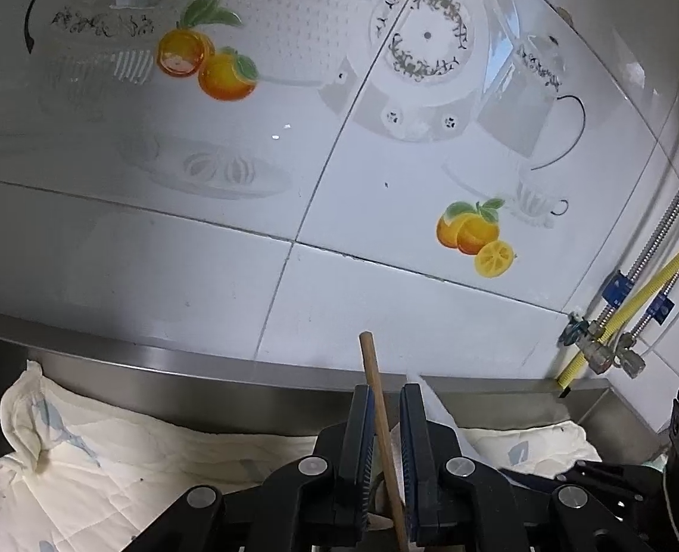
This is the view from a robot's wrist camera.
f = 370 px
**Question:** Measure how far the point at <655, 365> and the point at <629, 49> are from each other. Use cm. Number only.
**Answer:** 55.3

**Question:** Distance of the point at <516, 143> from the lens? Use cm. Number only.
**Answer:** 25.2

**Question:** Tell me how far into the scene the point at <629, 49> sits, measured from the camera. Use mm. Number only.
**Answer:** 217

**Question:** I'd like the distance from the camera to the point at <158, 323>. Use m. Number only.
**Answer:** 0.253

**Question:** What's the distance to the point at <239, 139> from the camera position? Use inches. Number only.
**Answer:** 8.1

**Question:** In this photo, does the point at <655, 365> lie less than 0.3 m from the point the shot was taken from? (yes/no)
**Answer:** no

